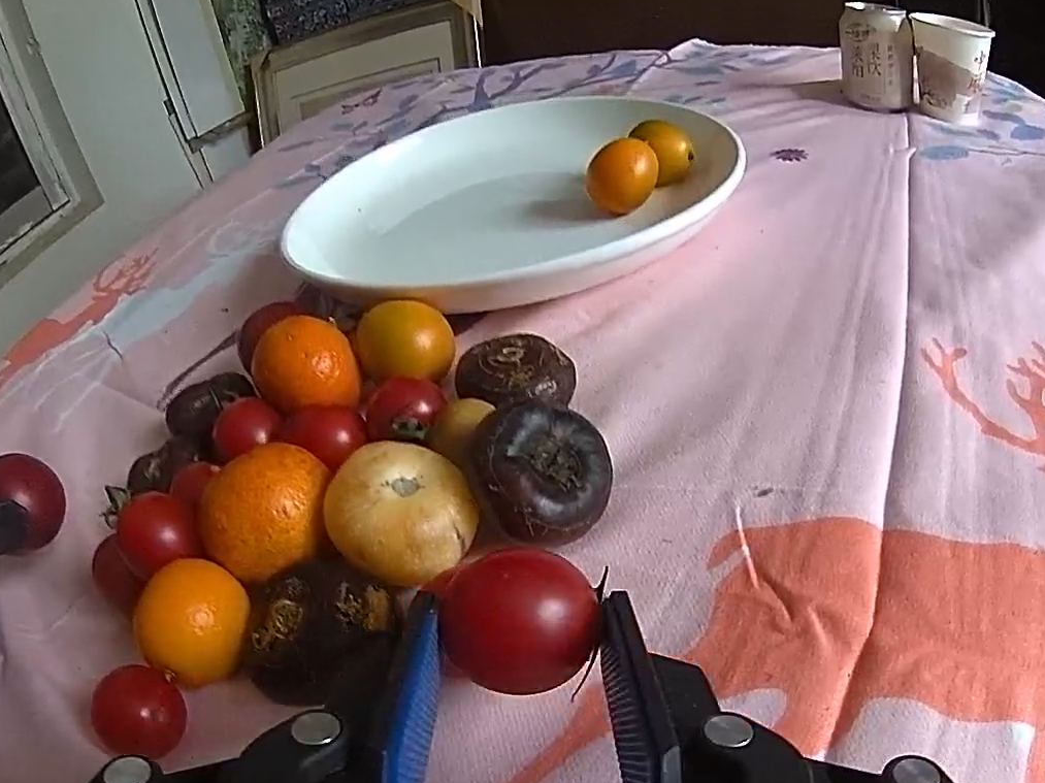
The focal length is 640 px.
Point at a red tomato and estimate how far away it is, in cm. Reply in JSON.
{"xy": [521, 620], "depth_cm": 11.0}
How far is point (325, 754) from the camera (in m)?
0.071
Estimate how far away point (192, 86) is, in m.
1.256
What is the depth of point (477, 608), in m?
0.112
